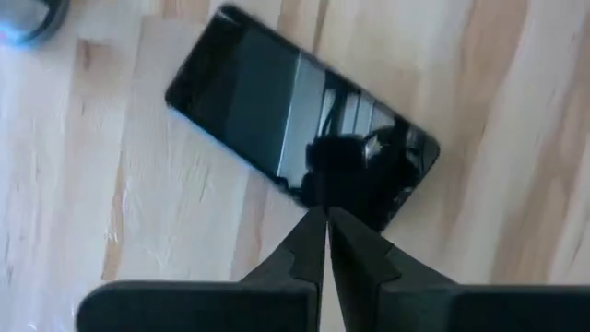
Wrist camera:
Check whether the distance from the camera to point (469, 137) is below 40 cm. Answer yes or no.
yes
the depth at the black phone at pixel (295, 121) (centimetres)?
about 17.6 cm
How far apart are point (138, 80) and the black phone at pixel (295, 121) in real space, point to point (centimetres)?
about 10.5 cm
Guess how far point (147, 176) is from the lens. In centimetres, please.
about 19.3 cm
